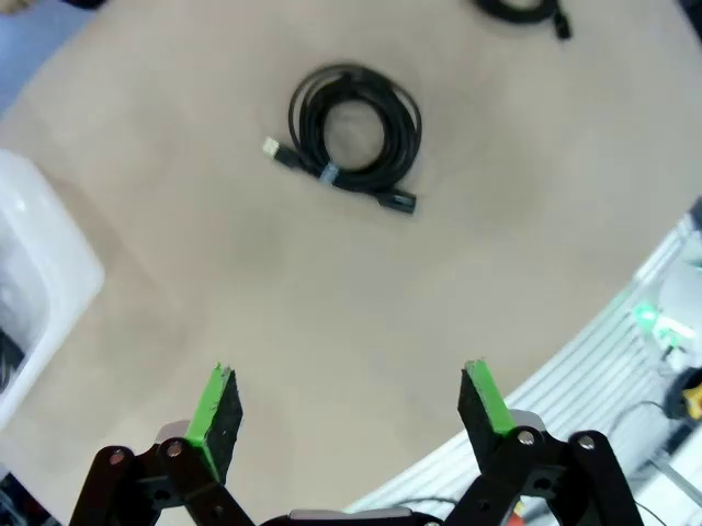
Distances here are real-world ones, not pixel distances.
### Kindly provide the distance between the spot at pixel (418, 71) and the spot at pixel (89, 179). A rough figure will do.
It comes to 33 centimeters.

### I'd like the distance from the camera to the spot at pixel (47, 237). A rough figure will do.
I'd say 25 centimeters.

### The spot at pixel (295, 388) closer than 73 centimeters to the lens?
yes

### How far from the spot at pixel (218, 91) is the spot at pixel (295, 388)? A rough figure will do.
Just about 29 centimeters.

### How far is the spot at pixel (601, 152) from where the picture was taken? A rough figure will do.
I'd estimate 37 centimeters.

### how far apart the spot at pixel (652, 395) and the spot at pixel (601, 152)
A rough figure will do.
Just about 56 centimeters.

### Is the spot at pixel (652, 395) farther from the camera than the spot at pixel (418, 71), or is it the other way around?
The spot at pixel (652, 395) is more distant.

